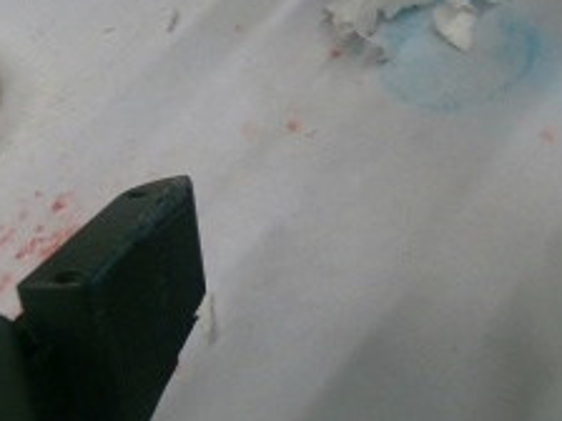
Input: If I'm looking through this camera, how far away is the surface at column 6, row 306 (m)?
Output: 0.166m
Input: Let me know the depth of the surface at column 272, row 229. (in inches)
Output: 5.8in
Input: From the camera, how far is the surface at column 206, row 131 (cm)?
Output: 17.5cm
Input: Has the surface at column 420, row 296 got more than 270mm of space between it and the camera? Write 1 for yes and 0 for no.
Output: 0
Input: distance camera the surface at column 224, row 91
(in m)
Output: 0.182m
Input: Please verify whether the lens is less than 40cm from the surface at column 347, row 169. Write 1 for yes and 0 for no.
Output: 1
